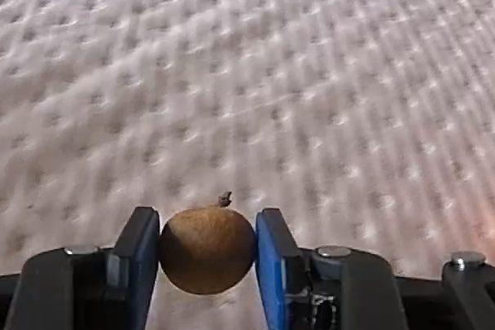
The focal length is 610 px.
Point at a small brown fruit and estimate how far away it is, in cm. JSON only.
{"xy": [207, 248], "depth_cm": 13.3}
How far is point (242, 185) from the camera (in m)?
0.219
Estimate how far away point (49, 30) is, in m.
0.287
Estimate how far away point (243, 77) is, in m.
0.272
